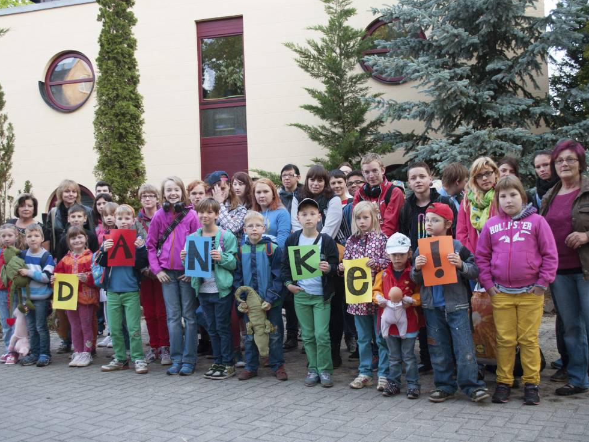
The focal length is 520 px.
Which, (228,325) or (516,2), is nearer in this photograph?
(228,325)

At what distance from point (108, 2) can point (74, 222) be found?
6.59 m

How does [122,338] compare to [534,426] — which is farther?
[122,338]

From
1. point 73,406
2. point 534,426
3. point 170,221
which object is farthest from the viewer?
point 170,221

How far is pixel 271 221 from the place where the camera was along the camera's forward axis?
6.04 metres

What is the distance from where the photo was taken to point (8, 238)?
22.8 ft

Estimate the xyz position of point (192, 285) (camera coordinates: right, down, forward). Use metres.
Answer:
(-1.14, 0.72, 5.74)

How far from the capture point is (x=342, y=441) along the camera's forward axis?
3.72 m

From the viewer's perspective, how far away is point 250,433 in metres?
3.96

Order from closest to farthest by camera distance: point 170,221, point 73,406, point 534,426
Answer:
point 534,426 → point 73,406 → point 170,221

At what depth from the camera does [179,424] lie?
4230mm

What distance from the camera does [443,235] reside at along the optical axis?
4716mm

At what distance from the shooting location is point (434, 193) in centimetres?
509

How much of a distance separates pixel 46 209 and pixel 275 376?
10942 millimetres

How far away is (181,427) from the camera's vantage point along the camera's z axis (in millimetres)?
4167

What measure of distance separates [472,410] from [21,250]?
5972 mm

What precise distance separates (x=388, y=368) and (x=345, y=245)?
4.16ft

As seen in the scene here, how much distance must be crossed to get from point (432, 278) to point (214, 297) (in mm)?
2411

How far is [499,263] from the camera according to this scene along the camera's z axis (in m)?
4.48

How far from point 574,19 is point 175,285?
25.5ft

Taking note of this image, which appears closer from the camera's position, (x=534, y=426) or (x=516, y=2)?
(x=534, y=426)

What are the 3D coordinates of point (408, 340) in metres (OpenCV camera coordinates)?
(1.04, 1.08, 4.70)

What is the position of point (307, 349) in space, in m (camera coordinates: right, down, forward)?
(0.13, 1.32, 5.30)
